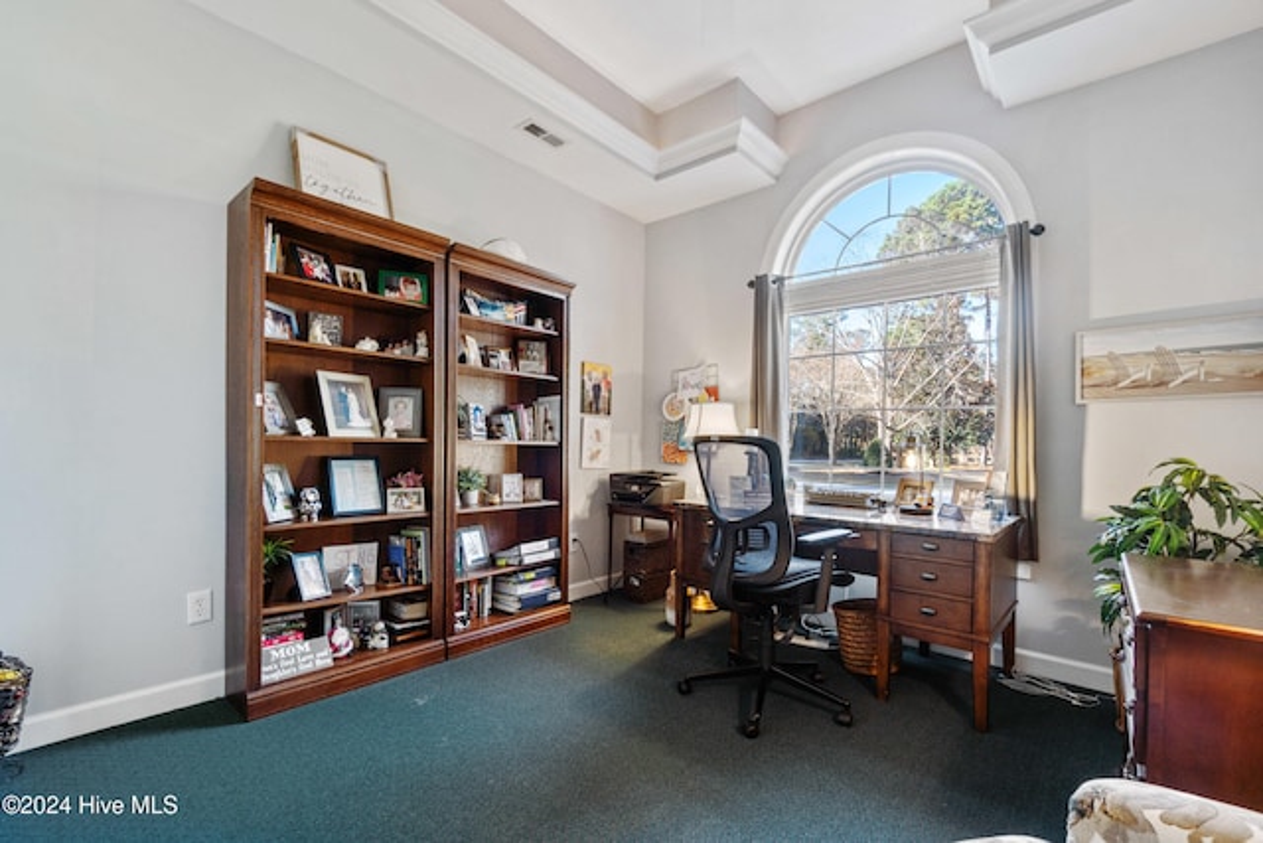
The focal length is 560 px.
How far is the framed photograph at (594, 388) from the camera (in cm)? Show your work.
Edge pixels: (596, 362), (596, 415)
True size: about 36.9 cm
Size in the image = 415 - 362 = 53 px
Distance from the camera = focal length * true size / size in the image = 560 * 36.9 / 53 = 389.9 cm
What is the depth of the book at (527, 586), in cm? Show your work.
Edge pixels: (494, 587), (559, 587)
True size: about 36.6 cm
Size in the image = 559 - 494 = 65 px
Distance from the camera = focal length * true size / size in the image = 560 * 36.6 / 65 = 315.3 cm
